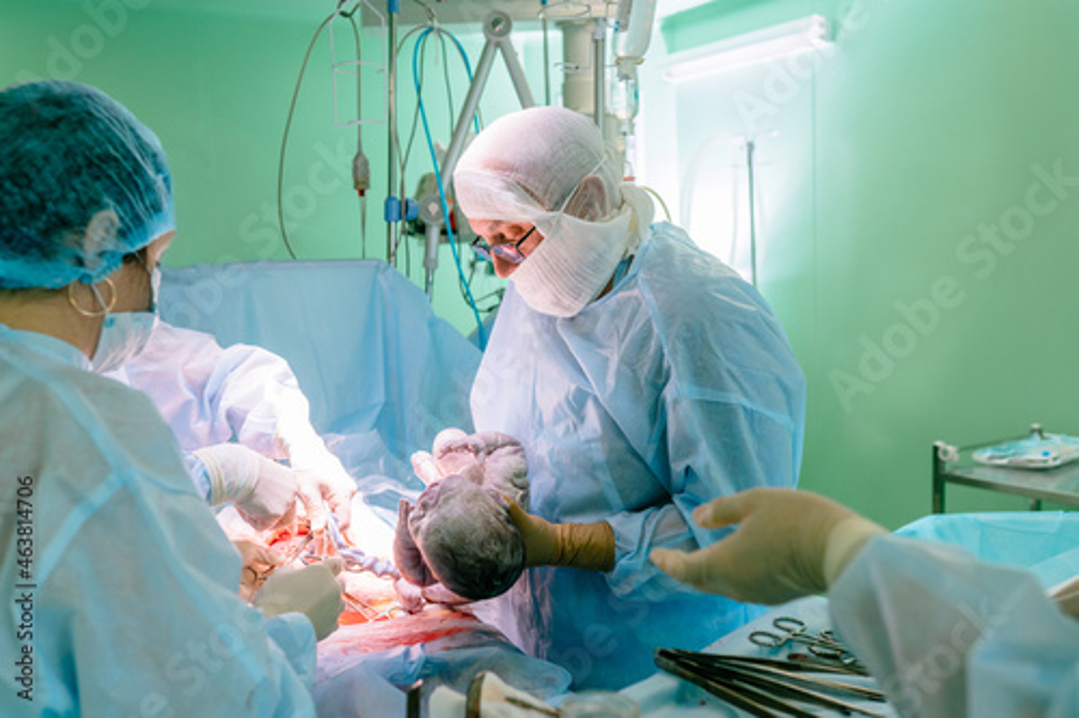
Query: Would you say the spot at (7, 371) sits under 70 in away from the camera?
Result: Yes
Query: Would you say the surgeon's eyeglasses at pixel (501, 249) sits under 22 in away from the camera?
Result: No
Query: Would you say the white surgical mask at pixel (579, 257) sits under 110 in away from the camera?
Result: Yes
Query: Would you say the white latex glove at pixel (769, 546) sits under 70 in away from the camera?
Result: Yes
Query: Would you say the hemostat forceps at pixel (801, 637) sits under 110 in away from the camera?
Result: Yes
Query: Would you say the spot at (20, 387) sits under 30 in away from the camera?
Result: No
